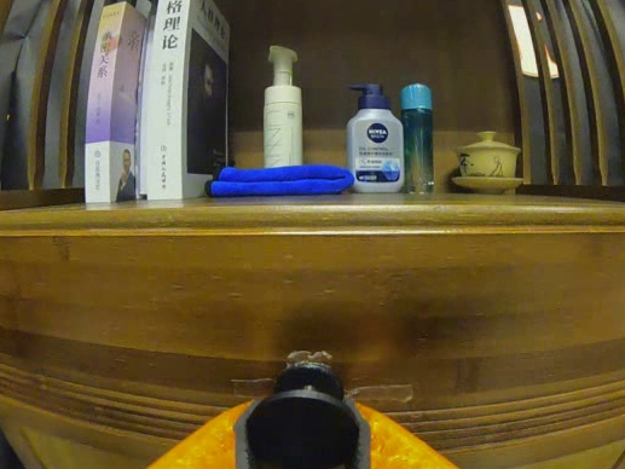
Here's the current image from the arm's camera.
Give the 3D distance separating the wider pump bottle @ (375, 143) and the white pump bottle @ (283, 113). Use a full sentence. As the crow flies, the wider pump bottle @ (375, 143) to the white pump bottle @ (283, 113) is 10.9 centimetres.
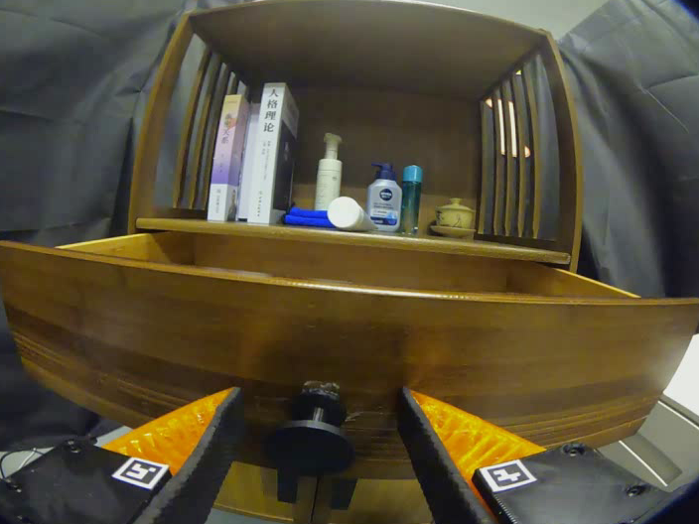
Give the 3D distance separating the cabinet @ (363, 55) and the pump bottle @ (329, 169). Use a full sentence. As the crow flies, the cabinet @ (363, 55) to the pump bottle @ (329, 169) is 27.4 centimetres.
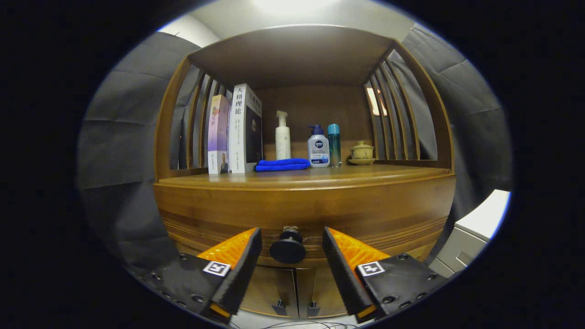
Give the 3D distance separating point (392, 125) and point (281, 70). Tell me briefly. As the crow flies, point (392, 125) to point (281, 70) is 40.9 centimetres.
